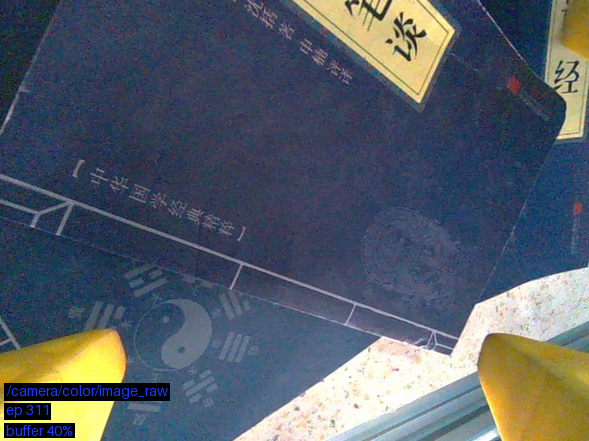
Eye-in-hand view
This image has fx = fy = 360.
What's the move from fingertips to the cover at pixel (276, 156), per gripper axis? 0.8 centimetres to the left / 4.0 centimetres up / 4.0 centimetres forward.
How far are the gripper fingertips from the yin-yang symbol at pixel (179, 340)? 4.3 centimetres.
